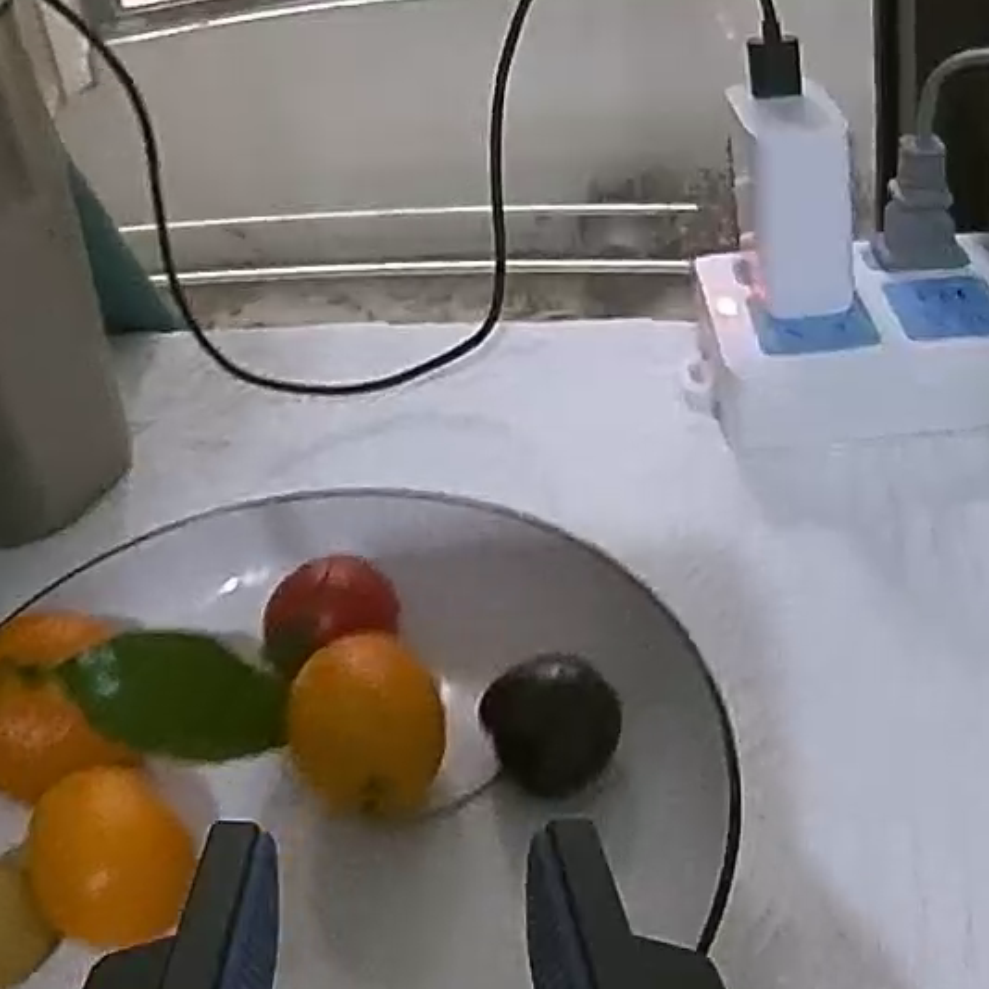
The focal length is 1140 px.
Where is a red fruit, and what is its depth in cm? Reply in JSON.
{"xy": [330, 608], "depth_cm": 24.2}
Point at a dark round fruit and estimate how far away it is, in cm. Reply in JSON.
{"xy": [552, 723], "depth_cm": 21.4}
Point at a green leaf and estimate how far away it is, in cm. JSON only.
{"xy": [176, 691], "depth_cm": 22.7}
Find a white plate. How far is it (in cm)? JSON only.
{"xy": [599, 621], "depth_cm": 23.2}
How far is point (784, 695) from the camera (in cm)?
23.7
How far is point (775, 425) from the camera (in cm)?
29.6
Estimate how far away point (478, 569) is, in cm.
25.3
